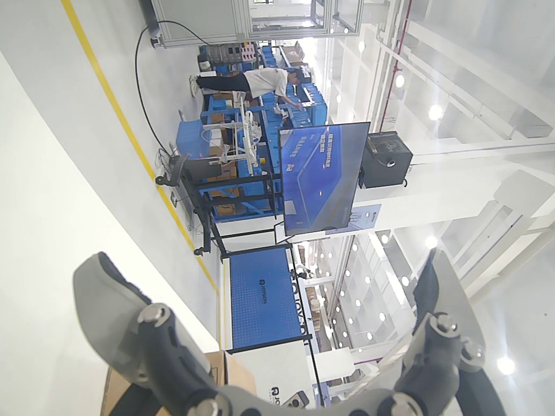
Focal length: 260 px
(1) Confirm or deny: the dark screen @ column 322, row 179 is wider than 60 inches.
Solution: No.
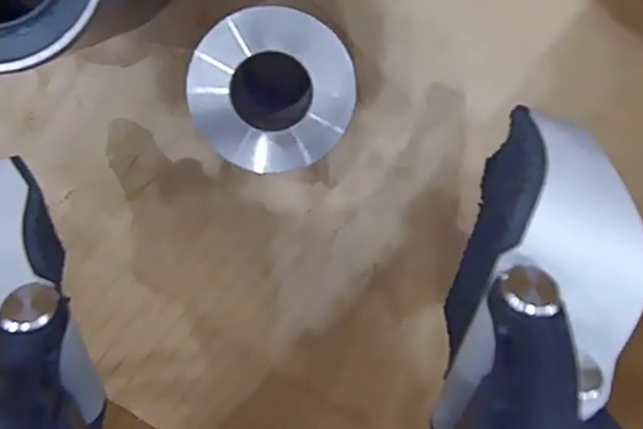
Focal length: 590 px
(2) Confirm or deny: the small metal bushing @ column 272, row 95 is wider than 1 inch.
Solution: Yes.
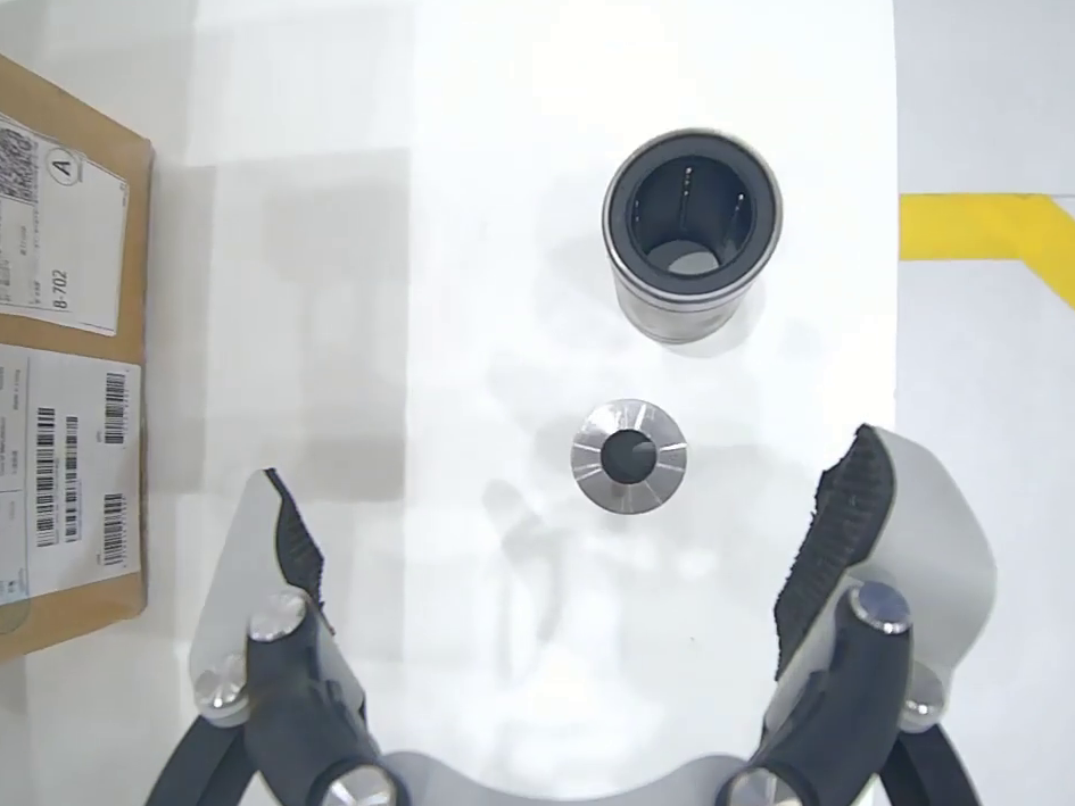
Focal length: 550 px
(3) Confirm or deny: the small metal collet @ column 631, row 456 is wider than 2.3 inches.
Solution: No.
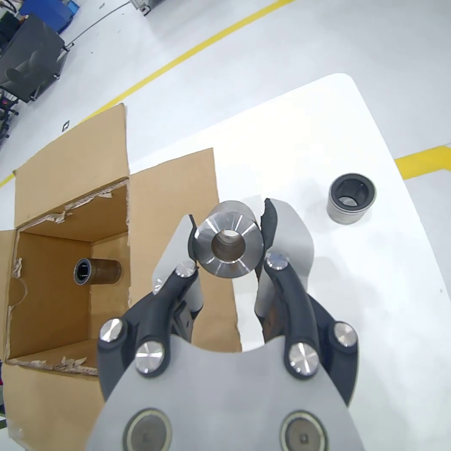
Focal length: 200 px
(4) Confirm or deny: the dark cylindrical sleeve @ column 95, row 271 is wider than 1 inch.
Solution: Yes.
